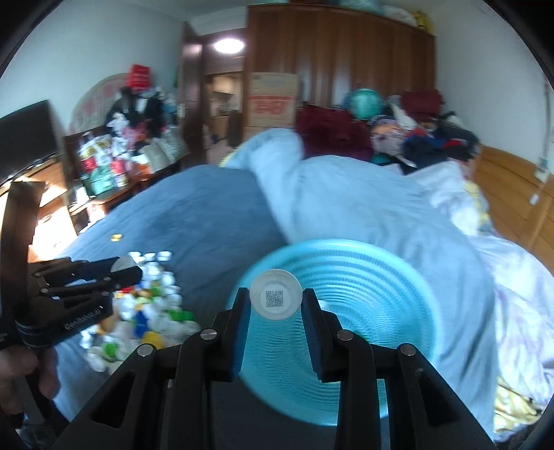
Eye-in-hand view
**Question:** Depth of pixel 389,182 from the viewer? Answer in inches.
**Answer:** 36.6

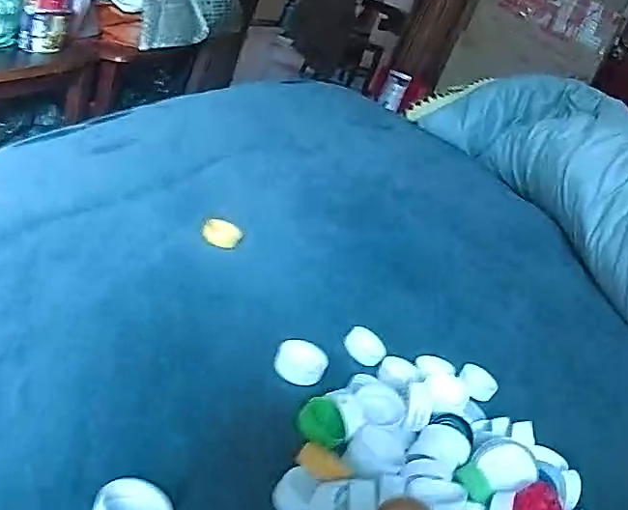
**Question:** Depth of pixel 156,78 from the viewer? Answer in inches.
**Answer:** 64.3

